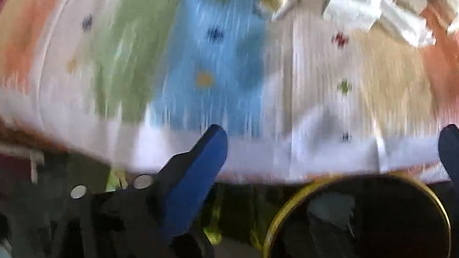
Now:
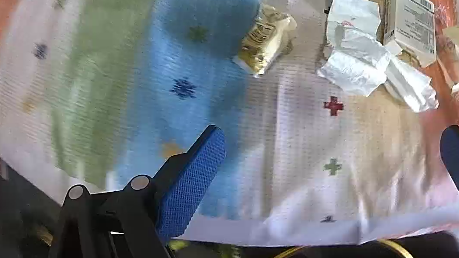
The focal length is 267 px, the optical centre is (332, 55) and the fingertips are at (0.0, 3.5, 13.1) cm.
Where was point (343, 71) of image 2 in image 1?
[343, 8]
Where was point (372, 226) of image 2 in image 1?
[389, 148]
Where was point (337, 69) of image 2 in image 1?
[338, 7]
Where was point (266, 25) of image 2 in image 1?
out of view
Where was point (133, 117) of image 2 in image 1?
[172, 58]
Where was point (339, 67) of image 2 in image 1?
[340, 5]
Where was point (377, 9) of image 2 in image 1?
out of view
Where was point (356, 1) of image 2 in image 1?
out of view
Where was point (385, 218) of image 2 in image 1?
[400, 139]
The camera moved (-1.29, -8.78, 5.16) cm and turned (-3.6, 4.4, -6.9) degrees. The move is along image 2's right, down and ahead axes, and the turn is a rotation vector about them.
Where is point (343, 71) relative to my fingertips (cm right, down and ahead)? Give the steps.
Match in image 1: (343, 8)
Lens distortion: small
Corrected for the turn = (343, 8) rotated by (3.6, -4.4, 6.9) degrees = (329, -9)
Parallax in y = -9 - 71 = -80 px
Pixels from centre = -9 - 55 = -64 px
Depth = (focal length × move down - pixels from centre × move ahead) / parallax = (267 × (-8.78) - (-64) × 5.16) / (-80) = (-2344.26 - (-330.24)) / (-80) = -2014.02 / (-80) = 25.2 cm
Right of the camera = (x - centre x) × depth / focal length = (343 - 332) × 25.2 / 267 = 1.0 cm
Down from the camera = (y - centre y) × depth / focal length = (71 - 55) × 25.2 / 267 = 1.5 cm
Offset = (right, down, depth) - fingertips = (1.0, 1.5, 25.2) - (0.0, 3.5, 13.1) = (1.0, -2.0, 12.1) cm
If I closed now, would that point be between the fingertips? no
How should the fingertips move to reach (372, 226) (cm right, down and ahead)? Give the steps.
Match in image 1: (389, 148)
Lens distortion: too large to triangulate
Depth ≈ 23.6 cm
Right of the camera ≈ 4.2 cm
Down from the camera ≈ 17.8 cm
Offset = (right, down, depth) - fingertips = (4.2, 17.8, 23.6) - (0.0, 3.5, 13.1) = (4.2, 14.3, 10.5) cm
If I closed now, would that point be between the fingertips? no
